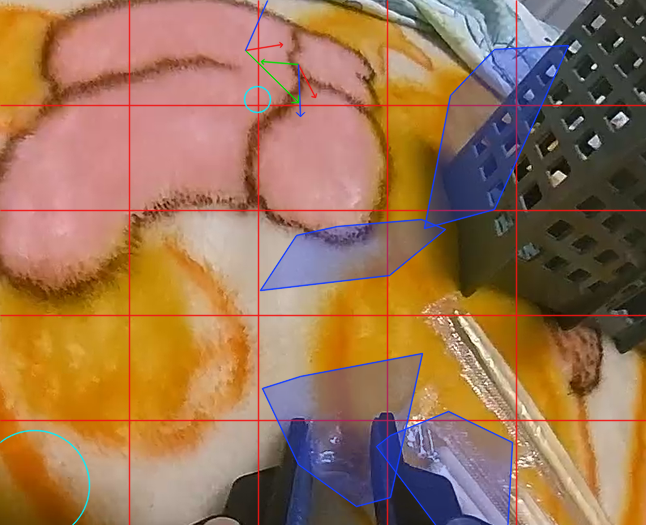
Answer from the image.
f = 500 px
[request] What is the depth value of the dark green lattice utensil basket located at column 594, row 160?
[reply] 13.5 centimeters from the camera.
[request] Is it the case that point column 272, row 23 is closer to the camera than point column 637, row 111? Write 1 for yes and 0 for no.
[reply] 0
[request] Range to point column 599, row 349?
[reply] Depth: 20.2 centimeters.
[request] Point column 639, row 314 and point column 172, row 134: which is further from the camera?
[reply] Point column 639, row 314 is the farther one.
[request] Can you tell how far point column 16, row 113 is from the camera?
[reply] Around 12.7 centimeters.
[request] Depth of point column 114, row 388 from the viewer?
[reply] Looks like 10.1 centimeters.
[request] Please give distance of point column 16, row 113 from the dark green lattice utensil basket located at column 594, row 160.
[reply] It's about 17.6 centimeters.
